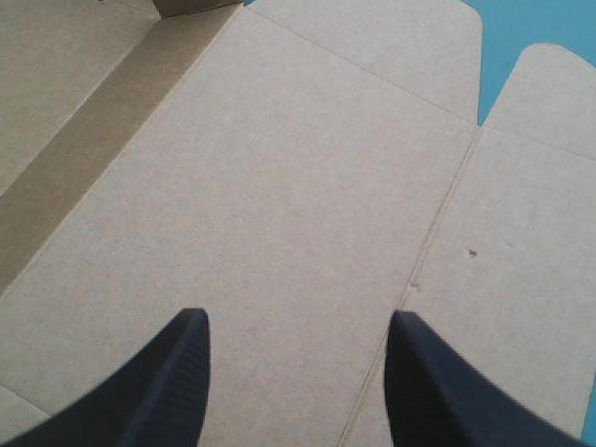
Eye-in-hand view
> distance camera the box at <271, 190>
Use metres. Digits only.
0.333
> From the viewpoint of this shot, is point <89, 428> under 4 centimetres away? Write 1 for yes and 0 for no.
0
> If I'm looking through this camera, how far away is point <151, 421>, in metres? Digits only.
0.078
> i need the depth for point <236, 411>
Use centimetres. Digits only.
26.9
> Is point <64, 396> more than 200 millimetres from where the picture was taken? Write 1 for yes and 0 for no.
1
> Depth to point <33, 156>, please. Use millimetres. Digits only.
350
